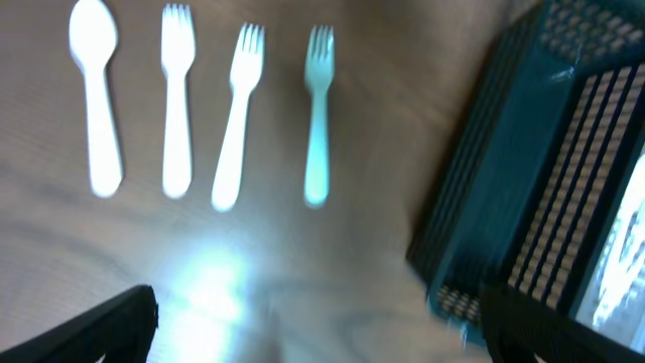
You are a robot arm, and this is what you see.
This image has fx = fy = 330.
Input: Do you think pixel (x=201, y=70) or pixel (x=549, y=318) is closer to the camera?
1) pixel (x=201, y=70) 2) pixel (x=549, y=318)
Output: 2
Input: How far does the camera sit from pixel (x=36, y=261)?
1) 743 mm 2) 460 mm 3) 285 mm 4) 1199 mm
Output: 3
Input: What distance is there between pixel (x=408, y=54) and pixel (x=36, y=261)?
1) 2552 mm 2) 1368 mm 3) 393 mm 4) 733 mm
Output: 3
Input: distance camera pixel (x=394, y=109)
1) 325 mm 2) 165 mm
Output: 1
